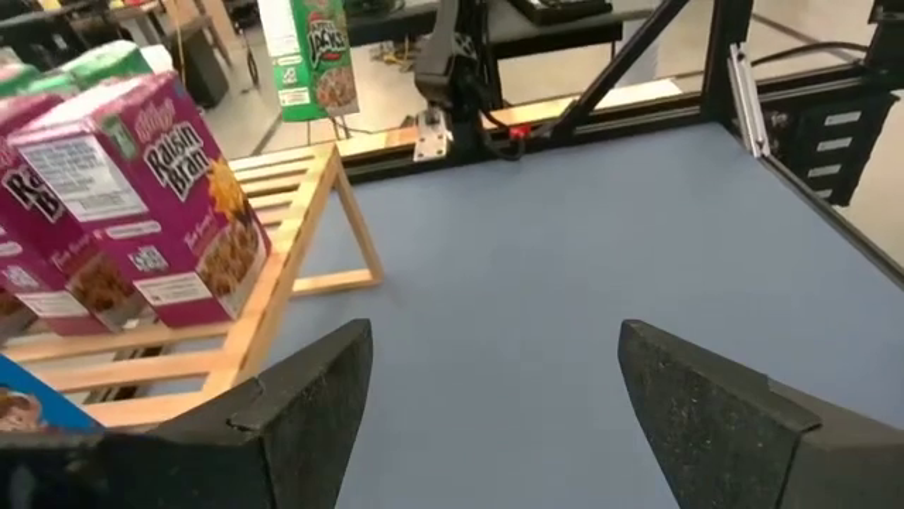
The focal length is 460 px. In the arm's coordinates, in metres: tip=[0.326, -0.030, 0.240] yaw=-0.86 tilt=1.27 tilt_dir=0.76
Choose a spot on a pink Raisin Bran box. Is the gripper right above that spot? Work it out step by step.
Pink Raisin Bran box: pixel (143, 212)
Going straight down, the gripper lands: below the image
Gap right in the image ≈ -0.158 m
Gap up in the image ≈ 0.104 m
Image right, in the arm's axes = (cos(yaw), sin(yaw)) = (cos(-0.86), sin(-0.86)) = (0.652, -0.758)
Image up, in the arm's axes = (-sin(yaw), cos(yaw)) = (0.758, 0.652)
Move = gap right × image right + gap up × image up = -0.158 × (0.652, -0.758) + 0.104 × (0.758, 0.652) = (-0.024, 0.188) m
New position = tip + move = (0.326, -0.030) + (-0.024, 0.188) = (0.302, 0.158) m
Distance to move = √((-0.024)² + 0.188²) = 0.190 m
Lined up (within 0.02 m)? 0.190 ≥ 0.02, so no
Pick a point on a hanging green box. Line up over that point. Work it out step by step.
Hanging green box: pixel (308, 58)
Going straight down, the gripper lands: below the image
Gap right in the image ≈ -0.145 m
Gap up in the image ≈ 0.360 m
Image right, in the arm's axes = (cos(yaw), sin(yaw)) = (cos(-0.86), sin(-0.86)) = (0.652, -0.758)
Image up, in the arm's axes = (-sin(yaw), cos(yaw)) = (0.758, 0.652)
Move = gap right × image right + gap up × image up = -0.145 × (0.652, -0.758) + 0.360 × (0.758, 0.652) = (0.178, 0.345) m
New position = tip + move = (0.326, -0.030) + (0.178, 0.345) = (0.504, 0.315) m
Distance to move = √(0.178² + 0.345²) = 0.388 m
Lined up already (within 0.02 m)? 0.388 ≥ 0.02, so no
